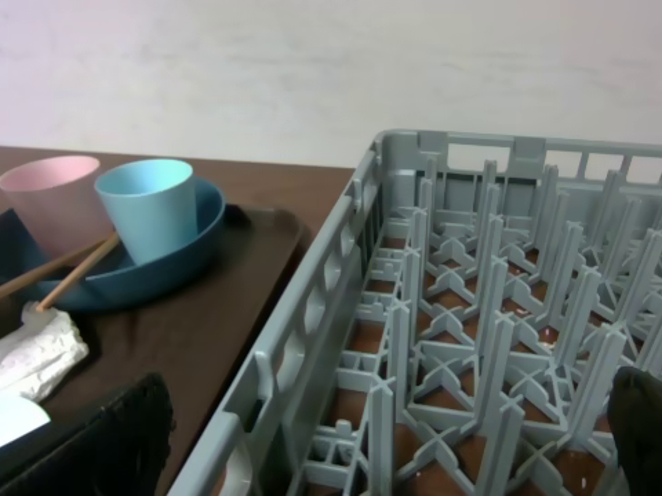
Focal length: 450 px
<question>Looking at the image, does the bowl at (122, 283) sit to the right of the end effector? Yes or no?</question>
<answer>No.</answer>
<question>Would moving the gripper 30 centimeters in its pointing direction leave it still before the bowl at (122, 283)? Yes or no?</question>
<answer>No.</answer>
<question>Left of the end effector or right of it, where's the grey rack at (516, 294)?</question>
<answer>right</answer>
<question>Camera distance of the grey rack at (516, 294)? In centimeters, please.</question>
<answer>37.4</answer>
